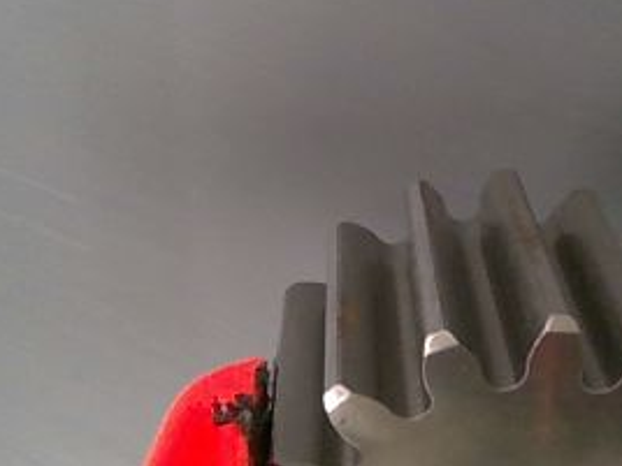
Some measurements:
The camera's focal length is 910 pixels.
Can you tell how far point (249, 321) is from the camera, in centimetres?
Around 17 cm.

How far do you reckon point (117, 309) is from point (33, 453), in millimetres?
Roughly 46 mm.

